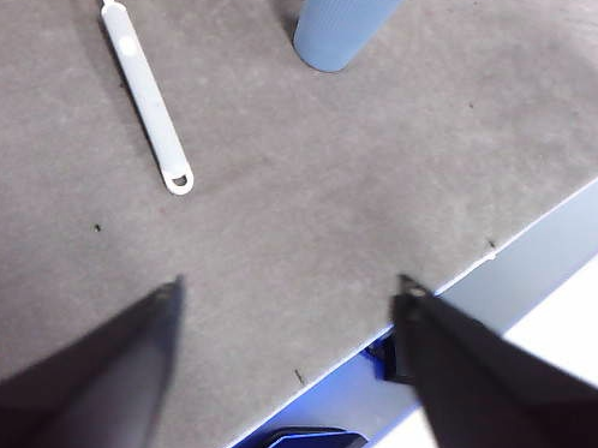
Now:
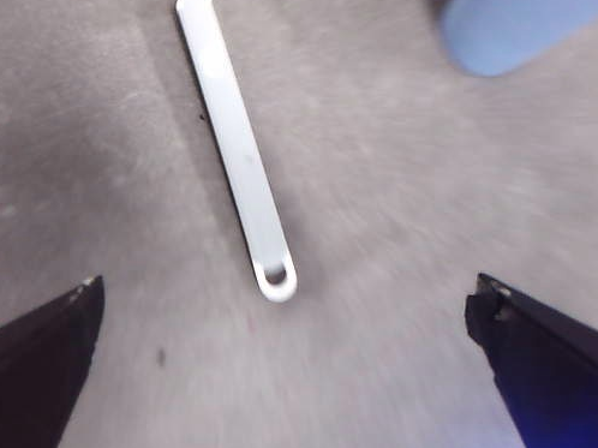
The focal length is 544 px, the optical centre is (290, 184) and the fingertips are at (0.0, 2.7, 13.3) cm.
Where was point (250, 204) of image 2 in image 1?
[159, 135]
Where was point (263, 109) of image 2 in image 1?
[166, 83]
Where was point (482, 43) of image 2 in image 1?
[319, 44]
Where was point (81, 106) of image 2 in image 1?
[32, 75]
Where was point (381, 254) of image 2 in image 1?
[255, 173]
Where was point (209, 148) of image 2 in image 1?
[128, 104]
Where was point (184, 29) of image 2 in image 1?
[107, 27]
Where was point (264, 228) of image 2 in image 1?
[170, 150]
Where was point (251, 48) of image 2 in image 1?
[156, 46]
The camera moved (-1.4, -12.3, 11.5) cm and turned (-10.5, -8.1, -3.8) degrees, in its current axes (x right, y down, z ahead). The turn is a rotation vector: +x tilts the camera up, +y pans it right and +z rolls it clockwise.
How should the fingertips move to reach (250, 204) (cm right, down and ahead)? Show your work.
Match in image 1: (159, 135)
Lens distortion: small
Corrected for the turn = (159, 135) rotated by (10.5, 8.1, 3.8) degrees = (242, 28)
Disparity in y = 28 - 204 = -176 px
Pixels from centre = 28 - 184 = -156 px
Depth = (focal length * move down - pixels from centre * move ahead) / disparity = (544 * (-12.3) - (-156) * 11.5) / (-176) = (-6691.2 - (-1794)) / (-176) = -4897.2 / (-176) = 27.8 cm
Right of the camera = (x - centre x) * depth / focal length = (250 - 290) * 27.8 / 544 = -2.0 cm
Down from the camera = (y - centre y) * depth / focal length = (204 - 184) * 27.8 / 544 = 1.0 cm
From the fingertips = (right, down, depth) - fingertips = (-2.0, 1.0, 27.8) - (0.0, 2.7, 13.3) = (-2.0, -1.7, 14.5) cm
Between the fingers? no
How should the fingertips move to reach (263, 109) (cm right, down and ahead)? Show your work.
Match in image 1: (166, 83)
Lens distortion: small
Corrected for the turn = (166, 83) rotated by (10.5, 8.1, 3.8) degrees = (251, -28)
Disparity in y = -28 - 109 = -137 px
Pixels from centre = -28 - 184 = -212 px
Depth = (focal length * move down - pixels from centre * move ahead) / disparity = (544 * (-12.3) - (-212) * 11.5) / (-137) = (-6691.2 - (-2438)) / (-137) = -4253.2 / (-137) = 31.0 cm
Right of the camera = (x - centre x) * depth / focal length = (263 - 290) * 31.0 / 544 = -1.5 cm
Down from the camera = (y - centre y) * depth / focal length = (109 - 184) * 31.0 / 544 = -4.3 cm
From the fingertips = (right, down, depth) - fingertips = (-1.5, -4.3, 31.0) - (0.0, 2.7, 13.3) = (-1.5, -7.0, 17.7) cm
Between the fingers? no
